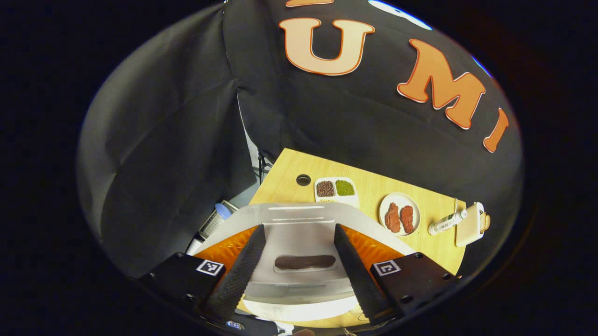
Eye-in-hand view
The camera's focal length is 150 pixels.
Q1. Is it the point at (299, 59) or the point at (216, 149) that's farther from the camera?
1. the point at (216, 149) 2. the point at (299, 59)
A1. 1

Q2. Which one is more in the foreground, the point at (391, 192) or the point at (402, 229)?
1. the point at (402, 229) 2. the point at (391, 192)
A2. 1

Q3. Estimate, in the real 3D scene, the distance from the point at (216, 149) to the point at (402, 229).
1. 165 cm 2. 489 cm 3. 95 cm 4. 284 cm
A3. 3

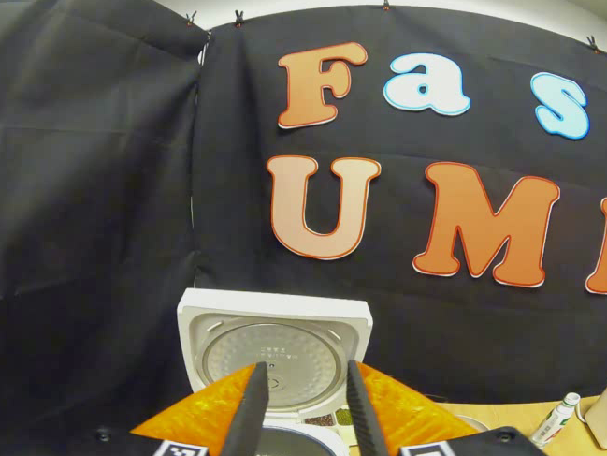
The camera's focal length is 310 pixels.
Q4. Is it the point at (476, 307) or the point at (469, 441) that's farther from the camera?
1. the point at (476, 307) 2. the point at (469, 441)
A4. 1

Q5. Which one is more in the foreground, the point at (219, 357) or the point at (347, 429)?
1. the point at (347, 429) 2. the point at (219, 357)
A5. 2

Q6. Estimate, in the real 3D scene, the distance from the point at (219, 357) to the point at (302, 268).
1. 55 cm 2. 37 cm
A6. 1

